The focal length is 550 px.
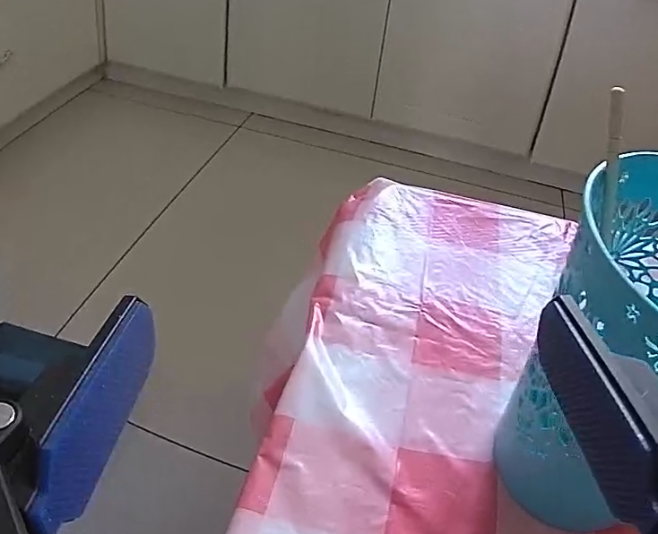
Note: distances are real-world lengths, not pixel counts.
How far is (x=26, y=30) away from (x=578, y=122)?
1.227 meters

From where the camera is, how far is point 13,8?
36.38 inches

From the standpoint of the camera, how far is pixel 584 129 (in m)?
1.069

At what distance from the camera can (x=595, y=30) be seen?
0.918m

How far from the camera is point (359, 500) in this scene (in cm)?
25.2

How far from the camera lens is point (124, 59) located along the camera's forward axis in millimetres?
1305

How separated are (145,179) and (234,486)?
67.6 cm

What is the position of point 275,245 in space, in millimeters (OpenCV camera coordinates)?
(-97, -39, 1001)

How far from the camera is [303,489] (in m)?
0.253

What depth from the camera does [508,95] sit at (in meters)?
1.076

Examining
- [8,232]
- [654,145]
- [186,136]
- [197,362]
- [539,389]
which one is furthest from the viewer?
[186,136]

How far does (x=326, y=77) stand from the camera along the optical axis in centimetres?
118.3

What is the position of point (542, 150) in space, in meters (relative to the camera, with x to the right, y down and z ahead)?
(0.475, -0.244, 1.139)

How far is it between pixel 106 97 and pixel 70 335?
77.0cm

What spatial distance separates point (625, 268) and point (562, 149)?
3.233 feet

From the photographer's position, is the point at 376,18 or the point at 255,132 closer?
the point at 376,18

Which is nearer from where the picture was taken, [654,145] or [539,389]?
[539,389]

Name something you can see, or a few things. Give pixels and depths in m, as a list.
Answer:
- red-and-white checked tablecloth [419, 478]: 0.264 m
